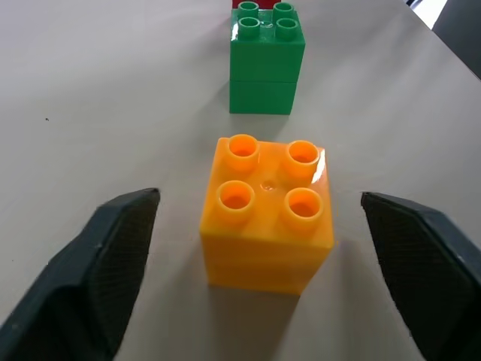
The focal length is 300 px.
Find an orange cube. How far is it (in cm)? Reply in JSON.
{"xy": [267, 233], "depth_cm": 7.2}
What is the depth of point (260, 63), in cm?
13.0
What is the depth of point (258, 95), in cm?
14.3
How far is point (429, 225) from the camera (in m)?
0.069
